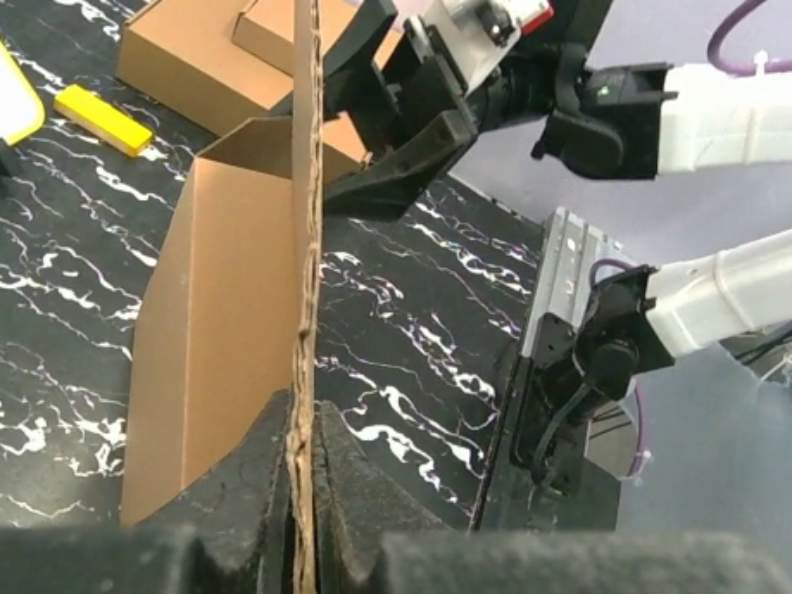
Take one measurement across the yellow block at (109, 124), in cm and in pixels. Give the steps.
Real size ≈ 9.1 cm
Opposite edges: (60, 93), (145, 146)
Size in pixels = √((145 − 60)² + (146 − 93)²) = 100 px
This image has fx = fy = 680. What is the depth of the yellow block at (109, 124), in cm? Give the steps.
Distance from the camera = focal length × real size / size in pixels = 680 × 9.1 / 100 = 61.9 cm
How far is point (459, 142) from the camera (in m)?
0.394
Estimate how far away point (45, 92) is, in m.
0.626
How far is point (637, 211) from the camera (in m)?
0.814
